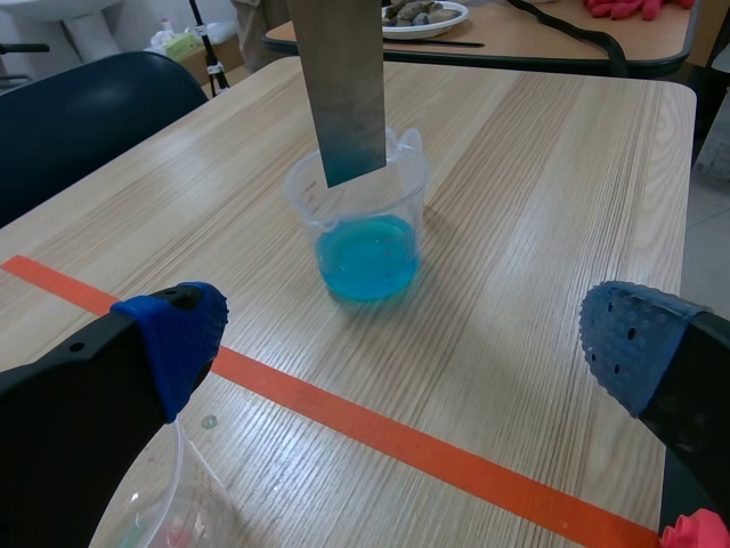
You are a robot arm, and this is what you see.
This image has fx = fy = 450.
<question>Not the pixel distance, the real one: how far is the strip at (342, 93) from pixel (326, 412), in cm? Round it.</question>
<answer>18 cm.</answer>
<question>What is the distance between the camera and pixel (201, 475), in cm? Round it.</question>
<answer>19 cm.</answer>
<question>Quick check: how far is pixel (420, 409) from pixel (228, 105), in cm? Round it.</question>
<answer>53 cm.</answer>
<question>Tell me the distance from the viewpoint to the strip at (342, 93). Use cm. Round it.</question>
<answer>23 cm.</answer>
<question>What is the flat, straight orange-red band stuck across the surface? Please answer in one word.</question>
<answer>Tape</answer>
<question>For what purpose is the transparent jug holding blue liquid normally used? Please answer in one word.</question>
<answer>Measuring</answer>
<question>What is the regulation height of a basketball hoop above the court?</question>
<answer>A regulation basketball hoop stands 10 feet, or about 3.05 metres, above the court.</answer>
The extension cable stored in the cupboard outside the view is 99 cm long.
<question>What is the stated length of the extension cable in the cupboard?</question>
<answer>99 cm</answer>
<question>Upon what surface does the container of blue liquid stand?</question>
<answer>A light wood-grain table</answer>
